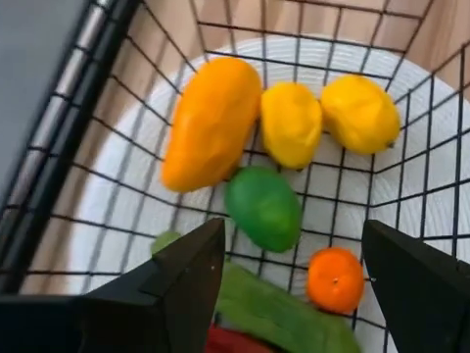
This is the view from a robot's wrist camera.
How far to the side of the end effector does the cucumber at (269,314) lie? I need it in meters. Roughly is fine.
Left 0.01 m
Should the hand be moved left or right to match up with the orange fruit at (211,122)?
Left
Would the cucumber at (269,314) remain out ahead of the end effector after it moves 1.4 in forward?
Yep
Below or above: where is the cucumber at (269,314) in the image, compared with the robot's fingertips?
Below
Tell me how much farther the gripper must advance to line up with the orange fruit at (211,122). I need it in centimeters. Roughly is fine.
About 13 cm
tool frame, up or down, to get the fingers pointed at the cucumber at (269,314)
Down
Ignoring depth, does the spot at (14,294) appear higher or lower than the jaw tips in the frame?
Lower
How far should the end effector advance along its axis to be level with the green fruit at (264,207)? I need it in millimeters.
About 102 mm
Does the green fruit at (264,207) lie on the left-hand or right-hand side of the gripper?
Left
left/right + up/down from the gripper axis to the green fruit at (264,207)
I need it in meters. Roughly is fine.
Left 0.01 m / down 0.04 m
